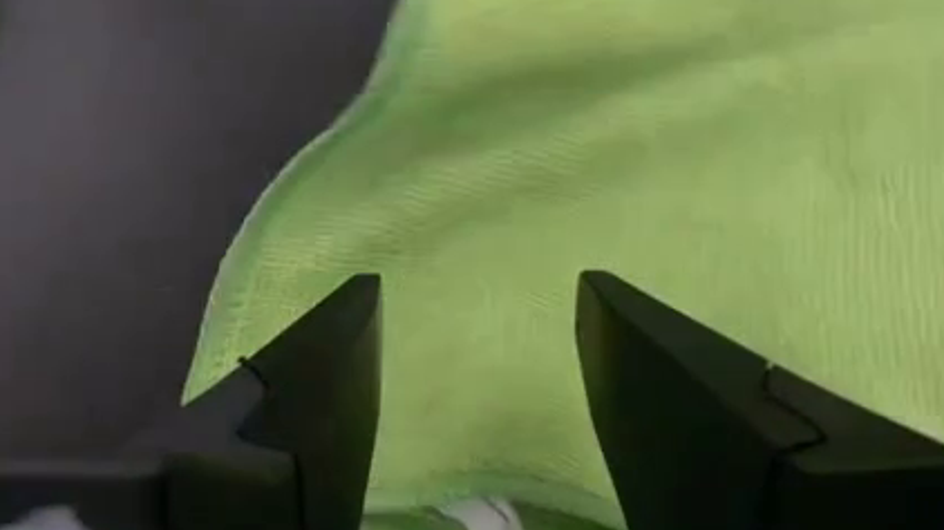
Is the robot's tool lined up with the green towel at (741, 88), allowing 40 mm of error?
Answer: nope
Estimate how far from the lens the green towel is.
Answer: approx. 174 mm
